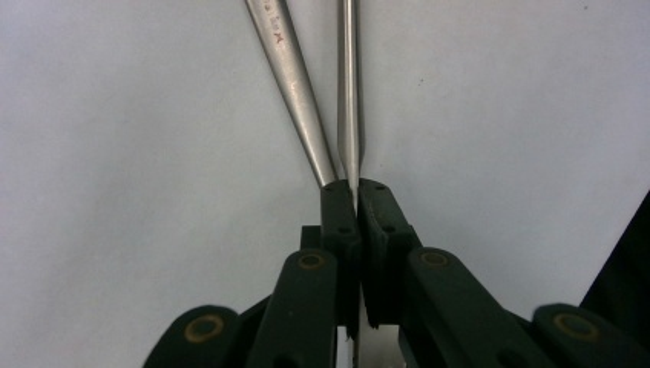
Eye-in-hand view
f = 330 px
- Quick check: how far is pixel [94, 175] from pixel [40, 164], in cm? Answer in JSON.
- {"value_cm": 1.9}
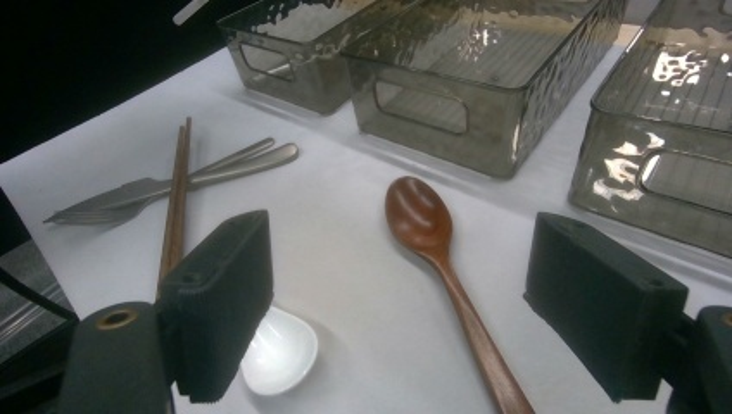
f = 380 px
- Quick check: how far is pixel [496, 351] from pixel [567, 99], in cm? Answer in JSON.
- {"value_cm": 23.2}
